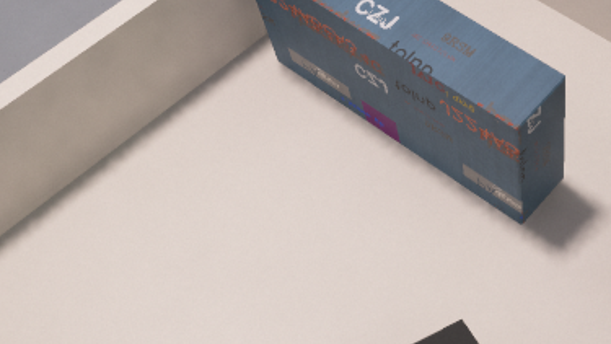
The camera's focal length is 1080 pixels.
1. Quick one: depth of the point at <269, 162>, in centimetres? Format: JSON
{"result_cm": 58.5}
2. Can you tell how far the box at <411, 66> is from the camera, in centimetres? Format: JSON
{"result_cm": 50.3}
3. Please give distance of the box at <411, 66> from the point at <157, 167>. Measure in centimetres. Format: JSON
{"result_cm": 16.1}
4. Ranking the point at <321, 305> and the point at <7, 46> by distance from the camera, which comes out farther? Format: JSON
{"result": "point at <7, 46>"}
